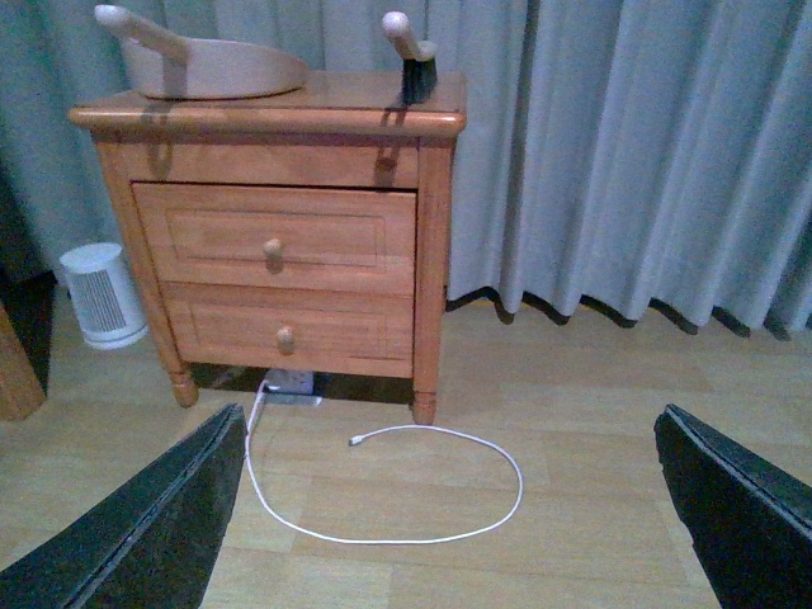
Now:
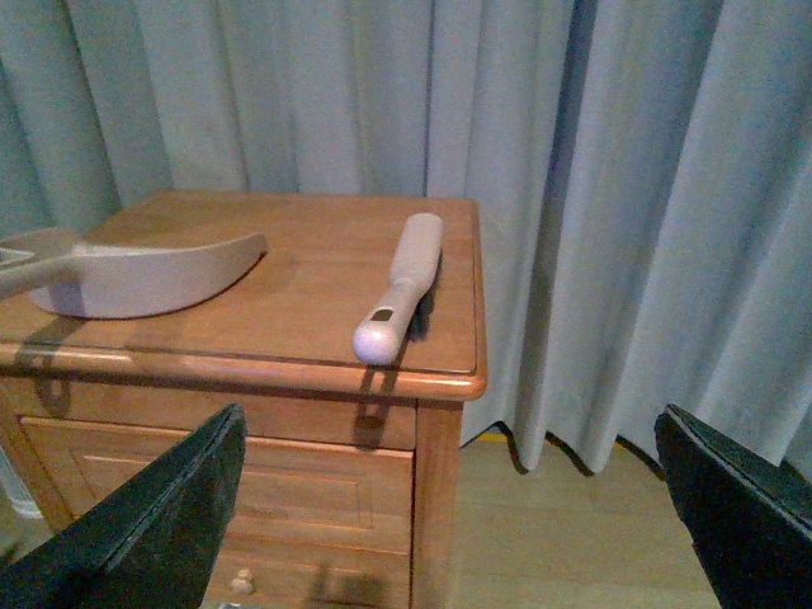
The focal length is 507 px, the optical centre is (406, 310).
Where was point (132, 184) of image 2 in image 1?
hidden
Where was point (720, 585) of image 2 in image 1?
on the gripper
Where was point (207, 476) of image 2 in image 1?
on the gripper
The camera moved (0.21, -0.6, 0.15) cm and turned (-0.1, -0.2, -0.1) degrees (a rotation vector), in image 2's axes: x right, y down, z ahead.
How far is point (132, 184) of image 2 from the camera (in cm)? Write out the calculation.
In image 1: hidden, so can't triangulate
Estimated depth ≈ 78.4 cm
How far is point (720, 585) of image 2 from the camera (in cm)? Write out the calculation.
In image 1: it moves with the camera, so can't triangulate
Estimated depth ≈ 8.4 cm
